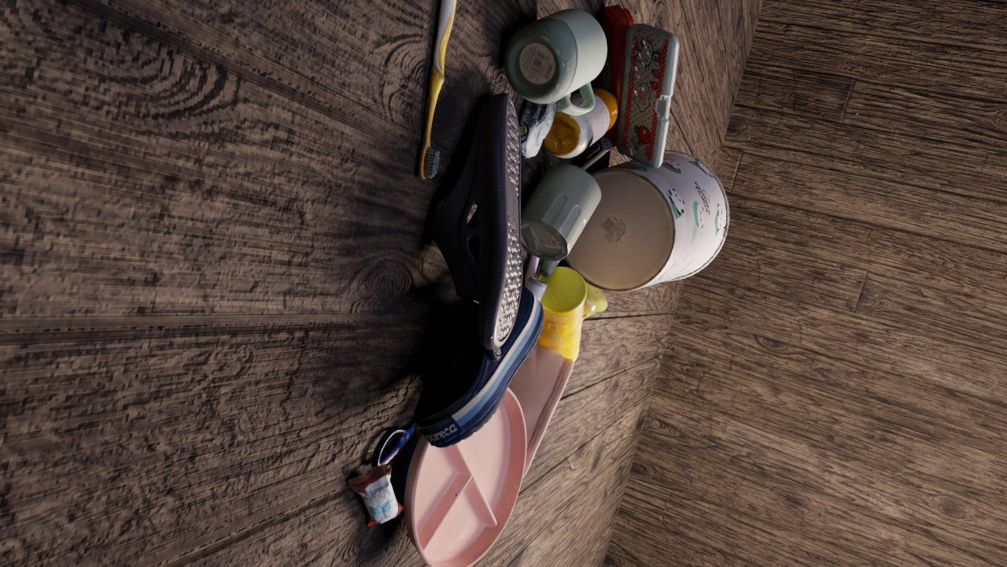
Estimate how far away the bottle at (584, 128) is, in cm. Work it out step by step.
Edges: (546, 150), (615, 97)
Real size parallel to the image plane: about 11.4 cm
Apparent size = sqrt((615 - 546)^2 + (150 - 97)^2) = 87 px
Focal length: about 720 px
Distance = focal length * real size / apparent size = 720 * 11.4 / 87 = 94.3 cm
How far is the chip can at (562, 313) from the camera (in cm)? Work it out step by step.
Edges: (569, 267), (557, 353)
Real size parallel to the image plane: about 12.8 cm
Apparent size = sqrt((569 - 557)^2 + (353 - 267)^2) = 87 px
Distance = focal length * real size / apparent size = 720 * 12.8 / 87 = 105.9 cm
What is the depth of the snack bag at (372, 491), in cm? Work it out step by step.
Edges: (366, 471), (392, 519)
Real size parallel to the image plane: about 5.5 cm
Apparent size = sqrt((392 - 366)^2 + (519 - 471)^2) = 55 px
Distance = focal length * real size / apparent size = 720 * 5.5 / 55 = 72.0 cm
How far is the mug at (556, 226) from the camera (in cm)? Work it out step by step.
Edges: (583, 169), (531, 254)
Real size parallel to the image plane: about 13.2 cm
Apparent size = sqrt((583 - 531)^2 + (254 - 169)^2) = 100 px
Distance = focal length * real size / apparent size = 720 * 13.2 / 100 = 95.0 cm
